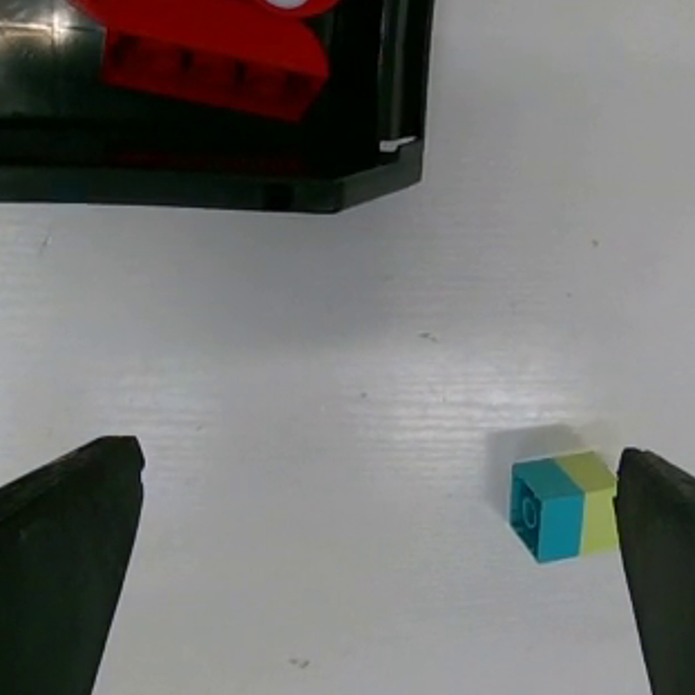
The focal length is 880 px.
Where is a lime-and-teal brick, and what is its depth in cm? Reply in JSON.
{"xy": [559, 501], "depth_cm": 36.1}
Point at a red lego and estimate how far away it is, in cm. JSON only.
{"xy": [188, 43], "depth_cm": 24.9}
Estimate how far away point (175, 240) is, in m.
0.306
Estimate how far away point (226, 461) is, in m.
0.344
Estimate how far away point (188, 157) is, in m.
0.241
